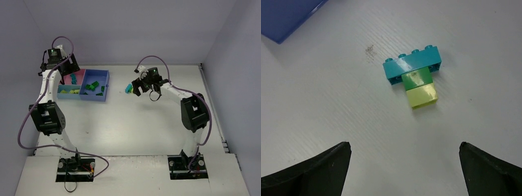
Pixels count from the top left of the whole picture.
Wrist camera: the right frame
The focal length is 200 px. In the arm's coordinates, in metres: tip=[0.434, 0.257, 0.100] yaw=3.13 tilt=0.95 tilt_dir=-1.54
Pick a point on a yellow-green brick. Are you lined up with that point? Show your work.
Yellow-green brick: at (422, 96)
Where the gripper would land, going straight down: (409, 142)
Offset right in the image: about 0.014 m
Offset up in the image: about 0.051 m
Image right, in the arm's axes = (cos(yaw), sin(yaw)) = (cos(3.13), sin(3.13)) = (-1.000, 0.012)
Image up, in the arm's axes = (-sin(yaw), cos(yaw)) = (-0.012, -1.000)
Move = offset right * image right + offset up * image up = 0.014 * (-1.000, 0.012) + 0.051 * (-0.012, -1.000) = (-0.015, -0.051) m
Target = tip + move = (0.434, 0.257) + (-0.015, -0.051) = (0.419, 0.206) m
Length of the move = sqrt((-0.015)^2 + (-0.051)^2) = 0.053 m
Lined up (within 0.02 m)? 0.053 >= 0.02, so no
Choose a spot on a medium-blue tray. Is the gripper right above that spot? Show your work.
Medium-blue tray: at (281, 15)
Where the gripper would land, going straight down: (409, 142)
Offset right in the image: about -0.153 m
Offset up in the image: about 0.153 m
Image right, in the arm's axes = (cos(yaw), sin(yaw)) = (cos(3.13), sin(3.13)) = (-1.000, 0.012)
Image up, in the arm's axes = (-sin(yaw), cos(yaw)) = (-0.012, -1.000)
Move = offset right * image right + offset up * image up = -0.153 * (-1.000, 0.012) + 0.153 * (-0.012, -1.000) = (0.151, -0.155) m
Target = tip + move = (0.434, 0.257) + (0.151, -0.155) = (0.585, 0.102) m
Length of the move = sqrt(0.151^2 + (-0.155)^2) = 0.216 m
Lined up (within 0.02 m)? 0.216 >= 0.02, so no
